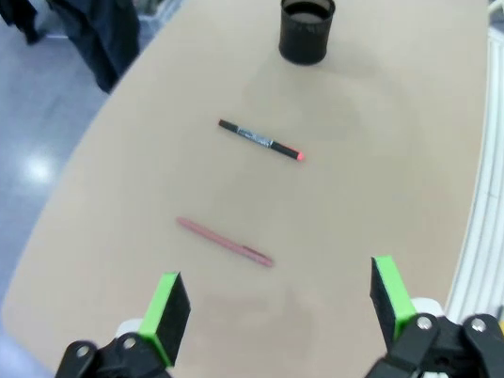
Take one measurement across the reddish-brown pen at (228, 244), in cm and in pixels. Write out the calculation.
True size ≈ 14.0 cm
Endpoints: (177, 220), (272, 264)
Size in the image = sqrt((272 - 177)^2 + (264 - 220)^2) = 105 px
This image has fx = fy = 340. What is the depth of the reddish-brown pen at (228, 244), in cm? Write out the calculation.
Depth = focal length * true size / size in the image = 340 * 14.0 / 105 = 45.3 cm
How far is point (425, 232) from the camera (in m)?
0.445
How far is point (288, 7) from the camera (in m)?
0.489
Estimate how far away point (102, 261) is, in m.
0.424
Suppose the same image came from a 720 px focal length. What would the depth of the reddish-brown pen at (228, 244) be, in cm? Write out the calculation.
Depth = focal length * true size / size in the image = 720 * 14.0 / 105 = 96.0 cm
